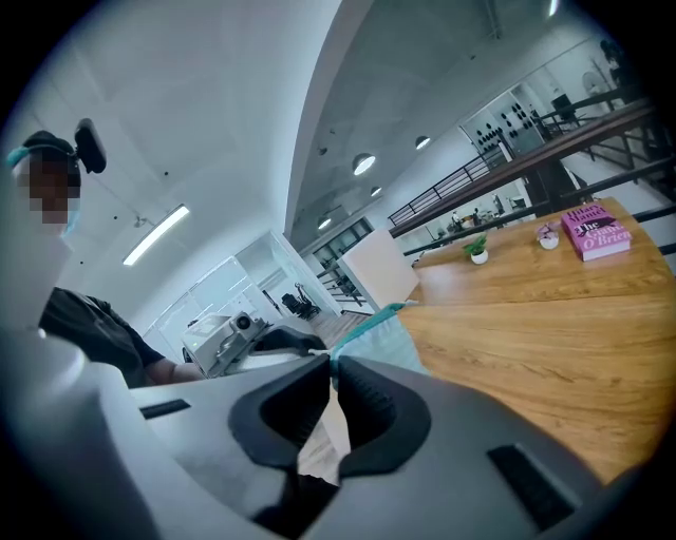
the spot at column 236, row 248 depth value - 2.6 m
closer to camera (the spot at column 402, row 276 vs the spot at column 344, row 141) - the spot at column 402, row 276
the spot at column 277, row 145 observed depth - 1.3 m
